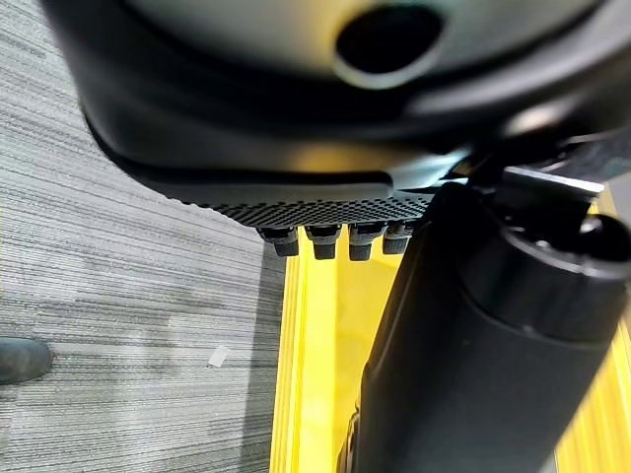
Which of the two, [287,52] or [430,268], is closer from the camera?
[287,52]

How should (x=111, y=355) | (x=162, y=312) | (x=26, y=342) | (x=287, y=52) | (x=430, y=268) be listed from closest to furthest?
1. (x=287, y=52)
2. (x=430, y=268)
3. (x=26, y=342)
4. (x=111, y=355)
5. (x=162, y=312)

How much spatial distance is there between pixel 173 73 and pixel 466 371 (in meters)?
0.078

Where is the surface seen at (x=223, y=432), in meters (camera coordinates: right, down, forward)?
(-0.219, 0.376, 0.617)

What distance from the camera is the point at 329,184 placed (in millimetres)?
67

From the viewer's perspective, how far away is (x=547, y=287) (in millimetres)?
53

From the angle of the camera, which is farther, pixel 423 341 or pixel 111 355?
pixel 111 355

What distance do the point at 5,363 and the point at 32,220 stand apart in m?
0.215

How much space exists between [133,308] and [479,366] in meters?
0.623

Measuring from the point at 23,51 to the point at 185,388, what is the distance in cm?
65.5

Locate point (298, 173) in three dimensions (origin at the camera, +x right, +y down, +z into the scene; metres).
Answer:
(-0.007, -0.016, 0.063)

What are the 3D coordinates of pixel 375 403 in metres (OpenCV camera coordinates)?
(0.014, 0.046, 0.090)

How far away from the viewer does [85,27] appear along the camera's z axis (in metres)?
0.040

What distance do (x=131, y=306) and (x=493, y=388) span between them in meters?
0.623

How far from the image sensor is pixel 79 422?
0.470 meters

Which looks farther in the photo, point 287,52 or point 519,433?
point 519,433

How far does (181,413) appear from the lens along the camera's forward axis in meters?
0.570

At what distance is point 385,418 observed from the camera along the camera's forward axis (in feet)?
0.280

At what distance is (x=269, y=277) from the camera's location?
2.451 feet

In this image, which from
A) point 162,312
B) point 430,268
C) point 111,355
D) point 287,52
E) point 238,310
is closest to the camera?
point 287,52

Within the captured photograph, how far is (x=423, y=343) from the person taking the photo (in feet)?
0.232

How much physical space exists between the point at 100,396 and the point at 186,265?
0.258 m

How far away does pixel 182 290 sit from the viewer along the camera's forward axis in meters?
0.606
